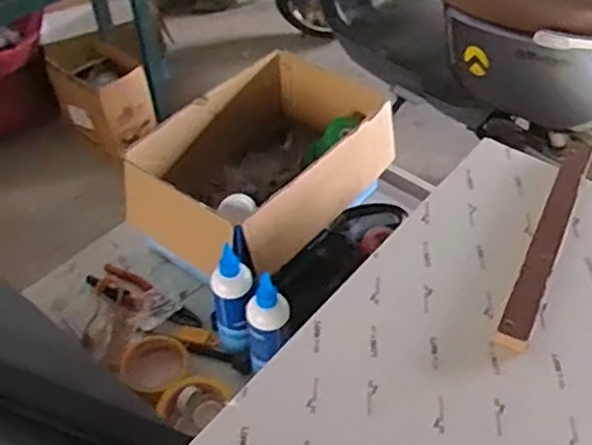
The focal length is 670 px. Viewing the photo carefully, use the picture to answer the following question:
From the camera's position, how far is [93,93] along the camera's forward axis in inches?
61.52

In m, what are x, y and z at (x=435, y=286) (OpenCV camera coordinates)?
(0.147, 0.067, 0.713)

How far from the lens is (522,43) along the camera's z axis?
1.539 m

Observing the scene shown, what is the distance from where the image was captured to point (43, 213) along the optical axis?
1.637m

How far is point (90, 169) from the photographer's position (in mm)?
1654

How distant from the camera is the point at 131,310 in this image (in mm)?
864

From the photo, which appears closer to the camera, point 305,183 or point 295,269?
point 305,183

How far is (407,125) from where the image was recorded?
6.094 feet

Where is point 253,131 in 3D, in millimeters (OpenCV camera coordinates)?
(-64, -138, 1022)

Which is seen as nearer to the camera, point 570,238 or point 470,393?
point 470,393

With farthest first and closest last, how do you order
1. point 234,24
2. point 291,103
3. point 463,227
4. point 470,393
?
point 234,24, point 291,103, point 463,227, point 470,393

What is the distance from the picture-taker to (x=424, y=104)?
71.99 inches

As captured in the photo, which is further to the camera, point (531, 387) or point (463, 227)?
point (463, 227)

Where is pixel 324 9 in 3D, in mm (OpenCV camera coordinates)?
(80, -599, 1911)

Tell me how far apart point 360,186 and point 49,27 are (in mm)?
888

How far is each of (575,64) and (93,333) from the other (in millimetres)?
1210

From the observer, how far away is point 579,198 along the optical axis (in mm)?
788

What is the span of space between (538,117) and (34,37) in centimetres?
114.6

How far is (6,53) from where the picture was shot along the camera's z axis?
4.510 ft

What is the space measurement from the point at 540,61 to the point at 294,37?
88.7 centimetres

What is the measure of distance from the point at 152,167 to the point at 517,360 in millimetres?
520

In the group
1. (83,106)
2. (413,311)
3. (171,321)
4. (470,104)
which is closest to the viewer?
(413,311)

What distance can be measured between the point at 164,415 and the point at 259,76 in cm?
48.8
